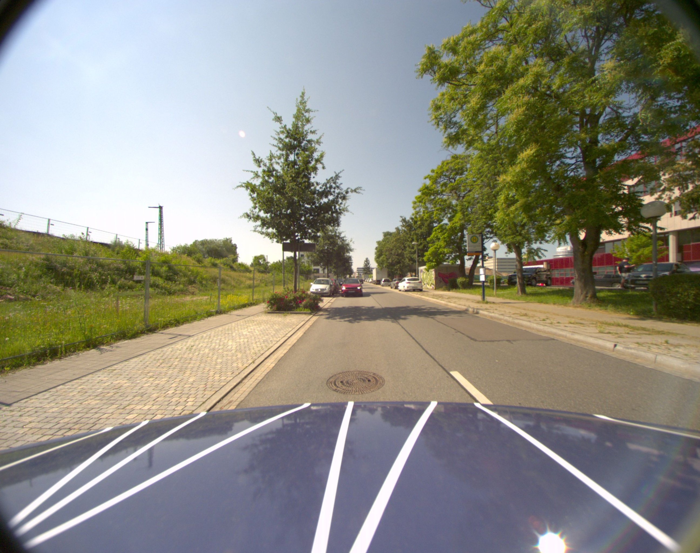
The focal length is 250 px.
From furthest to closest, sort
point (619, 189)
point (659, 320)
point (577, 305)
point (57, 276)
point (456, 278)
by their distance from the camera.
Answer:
point (456, 278)
point (57, 276)
point (577, 305)
point (619, 189)
point (659, 320)

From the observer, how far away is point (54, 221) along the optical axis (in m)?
22.6

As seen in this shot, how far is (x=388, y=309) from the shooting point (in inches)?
498

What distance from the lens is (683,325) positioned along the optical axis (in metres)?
6.68

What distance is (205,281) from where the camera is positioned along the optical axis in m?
27.0

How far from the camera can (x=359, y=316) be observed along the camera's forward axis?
420 inches

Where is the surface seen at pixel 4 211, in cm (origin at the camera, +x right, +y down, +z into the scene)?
(-2702, -529, 1915)

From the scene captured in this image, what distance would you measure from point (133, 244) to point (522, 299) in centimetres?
4018

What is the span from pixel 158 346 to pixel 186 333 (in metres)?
1.35

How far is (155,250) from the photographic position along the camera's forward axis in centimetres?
3379

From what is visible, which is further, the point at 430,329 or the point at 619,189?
the point at 619,189

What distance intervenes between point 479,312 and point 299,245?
8.71 metres

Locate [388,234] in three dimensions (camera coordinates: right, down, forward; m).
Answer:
(8.08, -9.63, 53.10)

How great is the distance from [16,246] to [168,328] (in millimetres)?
20775

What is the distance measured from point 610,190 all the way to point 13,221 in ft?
124

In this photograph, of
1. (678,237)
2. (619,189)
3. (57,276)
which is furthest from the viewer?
(678,237)

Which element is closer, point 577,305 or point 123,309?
point 123,309

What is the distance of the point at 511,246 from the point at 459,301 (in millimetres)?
4219

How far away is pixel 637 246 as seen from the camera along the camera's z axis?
22861 mm

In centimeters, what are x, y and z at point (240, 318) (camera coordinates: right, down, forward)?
(-452, 160, 999)

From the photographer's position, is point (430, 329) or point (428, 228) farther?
point (428, 228)

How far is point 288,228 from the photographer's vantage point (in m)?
11.0

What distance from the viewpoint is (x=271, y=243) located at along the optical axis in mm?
12992
